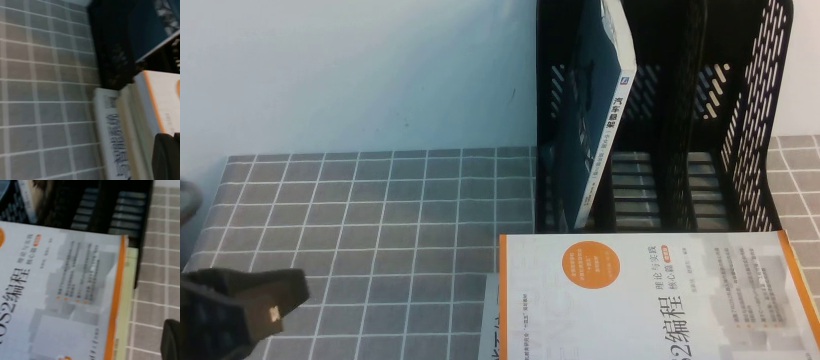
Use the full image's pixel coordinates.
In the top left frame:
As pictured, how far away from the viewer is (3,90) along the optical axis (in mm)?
362

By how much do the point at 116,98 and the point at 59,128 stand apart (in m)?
0.112

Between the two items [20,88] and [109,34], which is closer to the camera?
[20,88]

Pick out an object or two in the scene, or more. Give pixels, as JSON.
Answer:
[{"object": "white book", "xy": [178, 105]}]

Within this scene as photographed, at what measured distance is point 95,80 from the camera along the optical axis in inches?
18.77

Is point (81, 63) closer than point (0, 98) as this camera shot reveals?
No

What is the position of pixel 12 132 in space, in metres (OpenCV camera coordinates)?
(-0.115, 0.063, 0.337)

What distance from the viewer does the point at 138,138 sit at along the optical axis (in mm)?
325

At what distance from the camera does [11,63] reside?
39.5 centimetres

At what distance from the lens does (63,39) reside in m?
0.489

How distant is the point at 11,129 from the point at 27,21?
9.22 inches

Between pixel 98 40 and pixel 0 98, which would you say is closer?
pixel 0 98

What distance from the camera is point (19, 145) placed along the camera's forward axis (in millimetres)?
331

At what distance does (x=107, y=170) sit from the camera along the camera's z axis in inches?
13.01

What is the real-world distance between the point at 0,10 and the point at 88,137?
298 mm

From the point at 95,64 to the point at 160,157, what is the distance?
412mm

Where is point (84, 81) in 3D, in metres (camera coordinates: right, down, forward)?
(-0.012, -0.016, 0.459)

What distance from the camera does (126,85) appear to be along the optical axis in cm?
42.1
